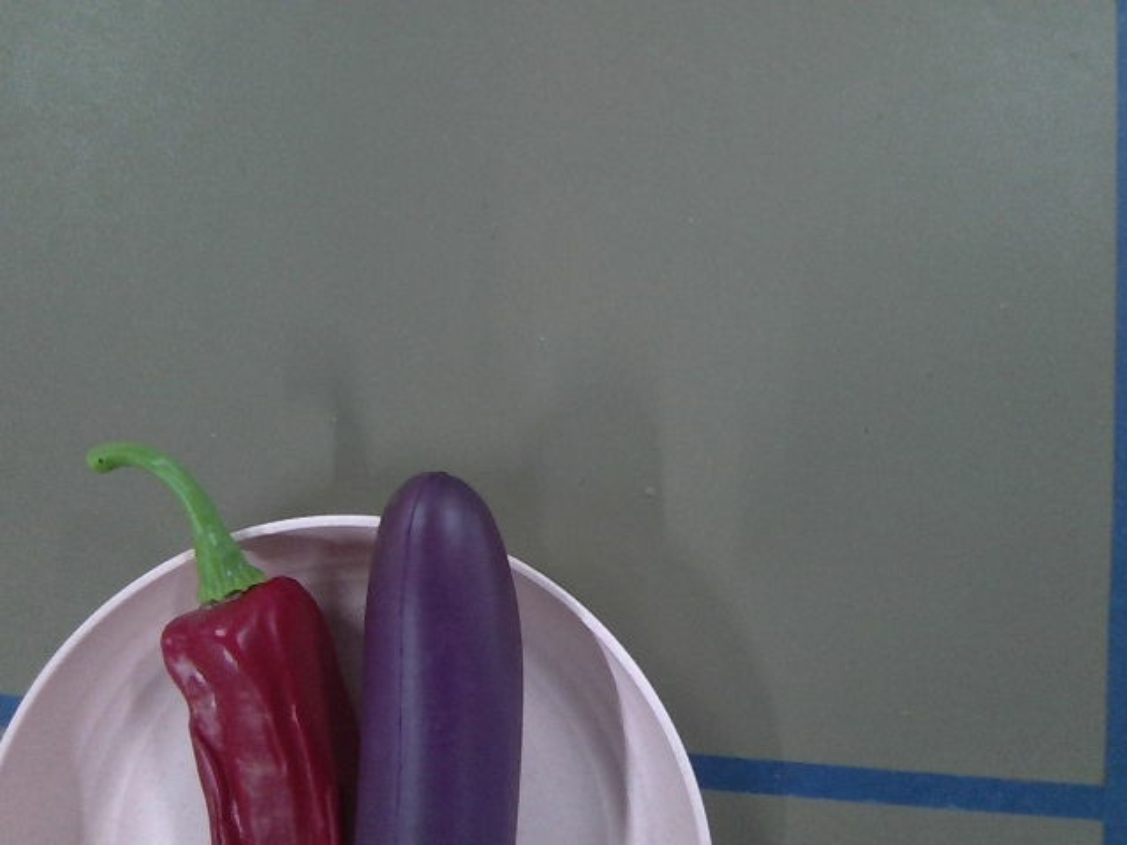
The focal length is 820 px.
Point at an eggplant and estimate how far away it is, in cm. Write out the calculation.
Position in the image: (444, 669)
Edges: (363, 657), (522, 662)
Size in pixels = √((522 - 363)² + (662 - 657)²) = 159 px
True size ≈ 3.9 cm
Depth = focal length × true size / size in pixels = 820 × 3.9 / 159 = 20.1 cm
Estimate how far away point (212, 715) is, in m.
0.201
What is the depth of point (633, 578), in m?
0.248
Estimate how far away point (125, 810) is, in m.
0.241
